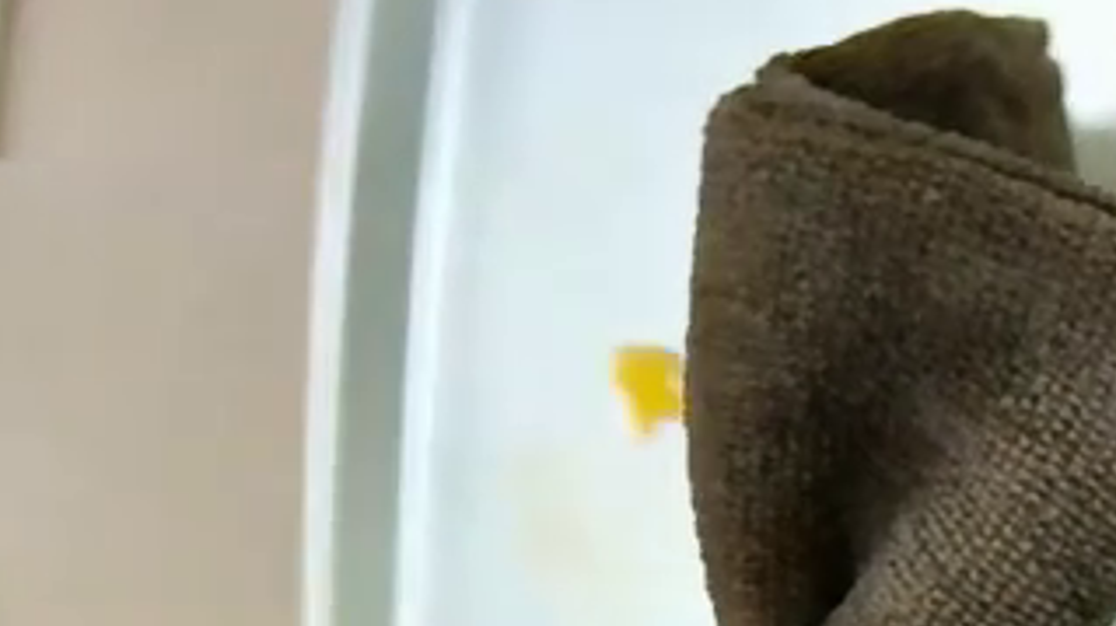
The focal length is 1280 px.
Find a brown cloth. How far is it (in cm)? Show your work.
Pixel: (981, 382)
Edges: (701, 185), (1108, 623)
Apparent span = √((1108 − 701)² + (623 − 185)²) = 598 px
Real span ≈ 5.9 cm
Distance from the camera = focal length × real span ÷ apparent span = 1280 × 5.9 ÷ 598 = 12.6 cm
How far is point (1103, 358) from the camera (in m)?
0.111
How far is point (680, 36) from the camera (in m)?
0.296
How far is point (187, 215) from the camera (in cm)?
42.6
